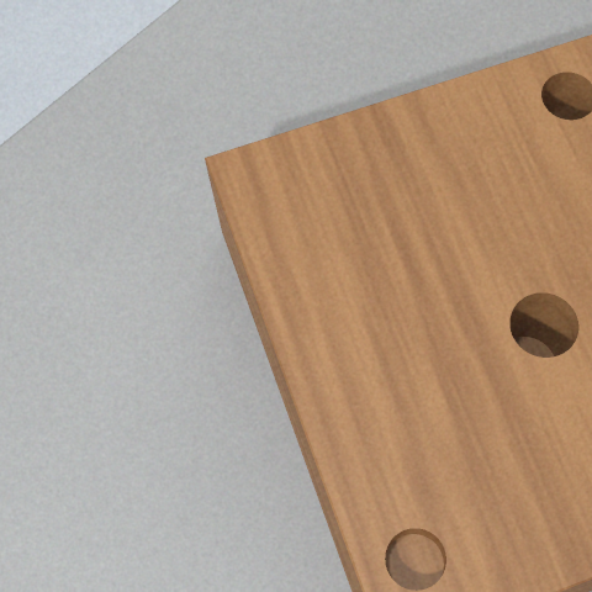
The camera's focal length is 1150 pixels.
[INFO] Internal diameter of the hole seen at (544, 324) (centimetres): 1.8
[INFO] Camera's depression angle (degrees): 68
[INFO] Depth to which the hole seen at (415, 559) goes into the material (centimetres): 0.8
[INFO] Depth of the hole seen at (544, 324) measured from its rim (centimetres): 3.5
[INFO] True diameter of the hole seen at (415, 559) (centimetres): 1.5
